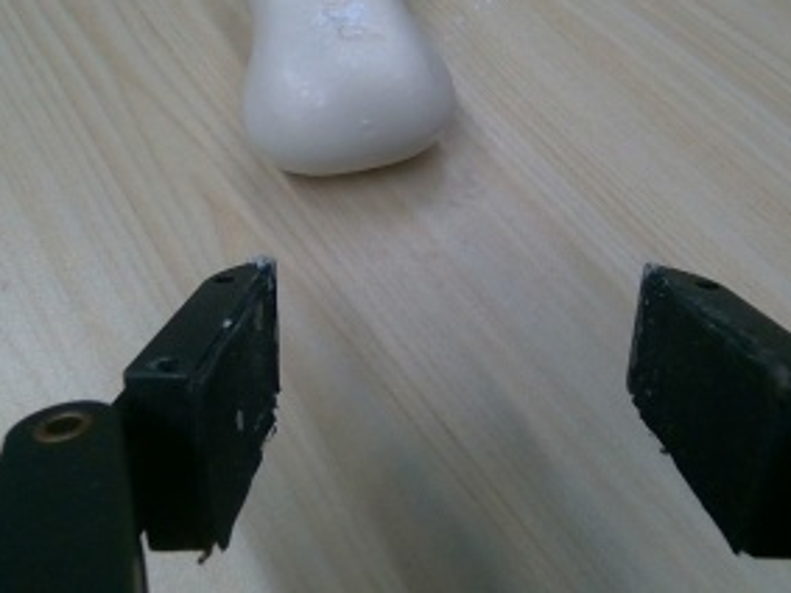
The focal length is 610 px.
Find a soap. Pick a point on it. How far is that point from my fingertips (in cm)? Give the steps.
Where the fingertips would meet: pixel (444, 292), depth ≈ 11.2 cm
Soap: pixel (350, 88), depth ≈ 13.7 cm
Ahead = object depth - fingertip depth = 13.7 - 11.2 = 2.5 cm
Right of the fingertips ≈ -1.9 cm
Down from the fingertips ≈ -4.4 cm
Total distance = sqrt(ahead^2 + right^2 + down^2) = sqrt(2.5^2 + (-1.9)^2 + (-4.4)^2) = 5.4 cm
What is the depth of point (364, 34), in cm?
14.0
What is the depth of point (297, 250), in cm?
15.0
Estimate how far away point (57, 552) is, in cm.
4.9
